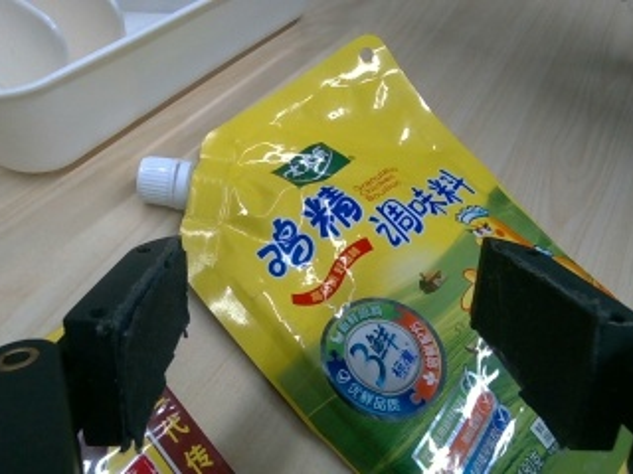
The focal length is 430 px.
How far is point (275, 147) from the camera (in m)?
0.201
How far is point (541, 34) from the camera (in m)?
0.329
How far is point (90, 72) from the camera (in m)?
0.158
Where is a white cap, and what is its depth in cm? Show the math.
Position in the image: (163, 180)
Edge pixels: (137, 177), (189, 186)
Span in the image = √((189 - 137)² + (186 - 177)²) = 53 px
Actual span ≈ 2.1 cm
Depth = focal length × actual span / span in the image = 430 × 2.1 / 53 = 17.0 cm
